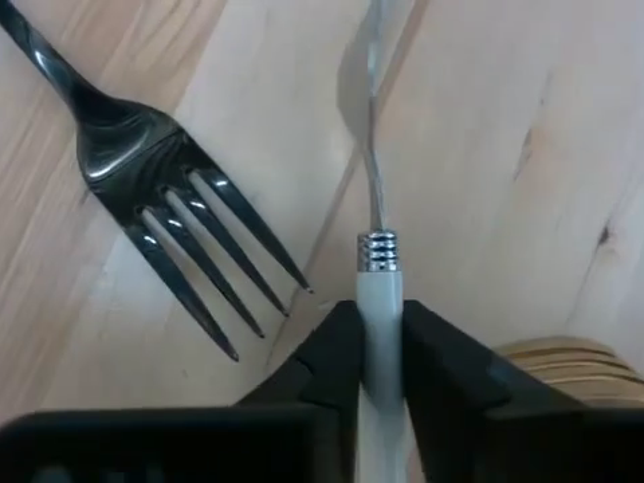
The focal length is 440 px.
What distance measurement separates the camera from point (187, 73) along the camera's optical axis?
0.095m

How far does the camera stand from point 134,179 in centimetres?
9.2

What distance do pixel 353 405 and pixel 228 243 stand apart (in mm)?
43

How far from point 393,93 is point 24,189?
0.267 ft

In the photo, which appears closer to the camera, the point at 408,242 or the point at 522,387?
the point at 522,387

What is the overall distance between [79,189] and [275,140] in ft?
0.138

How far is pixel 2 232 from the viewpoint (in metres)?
0.091

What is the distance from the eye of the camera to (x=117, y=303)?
92 mm

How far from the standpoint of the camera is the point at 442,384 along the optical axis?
7.2 centimetres

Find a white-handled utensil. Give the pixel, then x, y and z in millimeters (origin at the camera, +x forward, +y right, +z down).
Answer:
(376,322), at (92, 12, 17)

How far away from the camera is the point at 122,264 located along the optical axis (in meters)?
0.093

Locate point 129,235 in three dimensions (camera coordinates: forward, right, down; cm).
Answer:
(9.1, -4.0, -0.1)

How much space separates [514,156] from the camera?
0.331ft

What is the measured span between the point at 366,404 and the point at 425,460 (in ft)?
0.053

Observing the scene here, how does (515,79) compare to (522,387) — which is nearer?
(522,387)

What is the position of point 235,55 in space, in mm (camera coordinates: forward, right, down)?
(96, -19, -41)

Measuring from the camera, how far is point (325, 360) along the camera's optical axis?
0.238 feet

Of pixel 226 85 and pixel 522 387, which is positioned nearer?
pixel 522 387

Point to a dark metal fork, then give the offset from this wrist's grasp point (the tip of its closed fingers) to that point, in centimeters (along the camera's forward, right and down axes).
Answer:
(163, 201), offset (-1.6, -4.8, -2.9)
